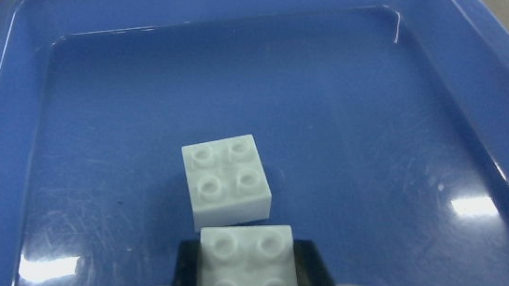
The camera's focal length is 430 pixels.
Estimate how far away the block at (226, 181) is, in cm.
17.6
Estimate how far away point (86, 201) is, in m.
0.198
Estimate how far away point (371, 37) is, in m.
0.265
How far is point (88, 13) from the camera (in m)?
0.263
